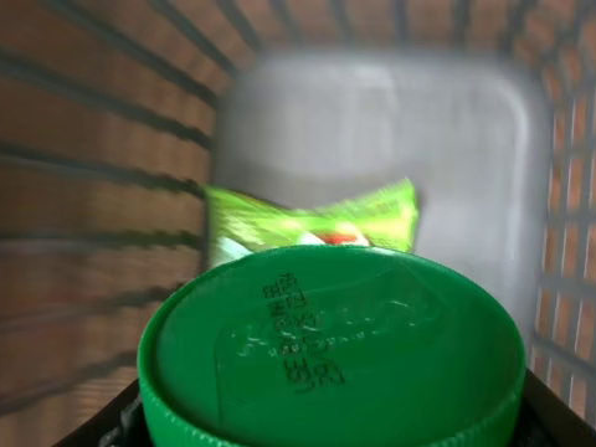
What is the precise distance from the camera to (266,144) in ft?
0.972

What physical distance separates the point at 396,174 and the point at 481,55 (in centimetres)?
9.1

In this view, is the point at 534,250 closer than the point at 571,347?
No

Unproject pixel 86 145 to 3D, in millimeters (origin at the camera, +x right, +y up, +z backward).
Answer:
(-104, 38, -209)

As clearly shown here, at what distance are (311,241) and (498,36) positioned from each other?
0.165 metres

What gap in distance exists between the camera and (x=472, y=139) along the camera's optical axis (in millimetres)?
253

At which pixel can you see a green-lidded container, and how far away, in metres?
(332,342), 0.068 metres

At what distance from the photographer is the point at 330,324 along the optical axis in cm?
7.2

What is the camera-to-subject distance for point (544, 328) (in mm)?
217

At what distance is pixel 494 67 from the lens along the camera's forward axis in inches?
9.64

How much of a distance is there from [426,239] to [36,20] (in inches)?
9.12

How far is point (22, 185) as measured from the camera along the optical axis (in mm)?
182

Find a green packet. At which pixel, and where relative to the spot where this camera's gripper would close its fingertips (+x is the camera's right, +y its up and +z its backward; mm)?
(312, 221), offset (1, 35, -162)

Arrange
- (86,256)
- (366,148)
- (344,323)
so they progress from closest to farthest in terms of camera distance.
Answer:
(344,323) < (86,256) < (366,148)

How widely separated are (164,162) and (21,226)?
0.094m

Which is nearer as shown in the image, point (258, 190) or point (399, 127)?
point (399, 127)

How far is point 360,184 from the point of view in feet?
0.911

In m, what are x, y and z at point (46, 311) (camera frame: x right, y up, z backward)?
(-0.118, -0.041, -0.200)

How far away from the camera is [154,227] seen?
262 mm
